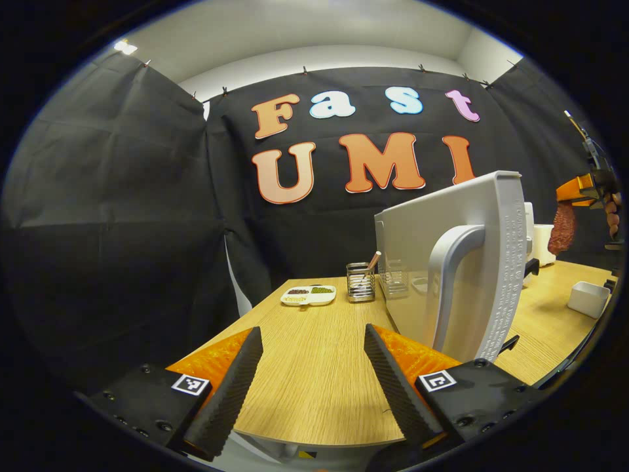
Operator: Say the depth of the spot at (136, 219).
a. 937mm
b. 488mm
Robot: b.
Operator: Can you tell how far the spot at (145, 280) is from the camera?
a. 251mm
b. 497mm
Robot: b.
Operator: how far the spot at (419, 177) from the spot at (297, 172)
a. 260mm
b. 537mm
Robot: b.
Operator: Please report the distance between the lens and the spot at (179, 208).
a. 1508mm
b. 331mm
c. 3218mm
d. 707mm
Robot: d.
